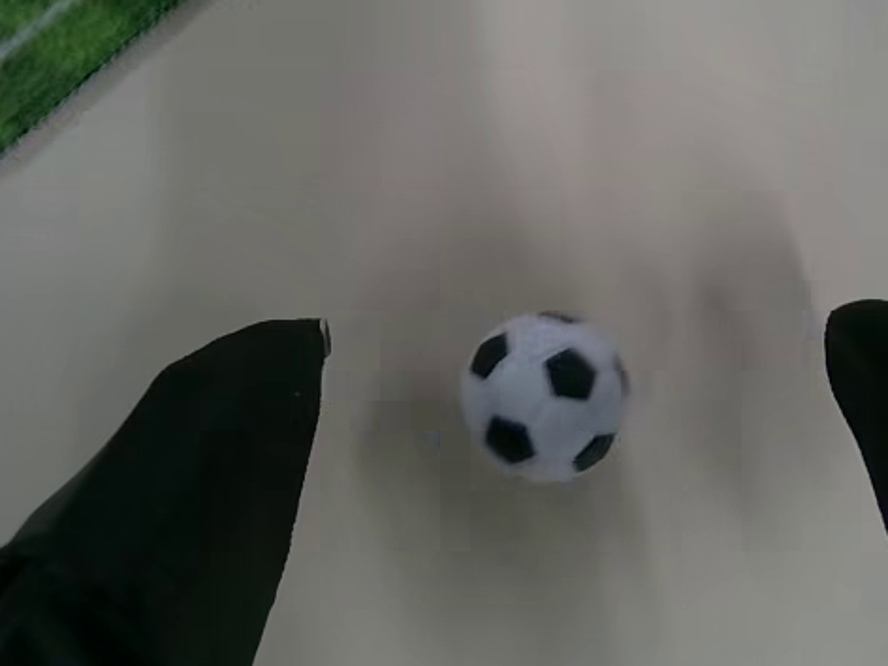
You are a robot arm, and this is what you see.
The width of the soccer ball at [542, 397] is 2.3 centimetres.
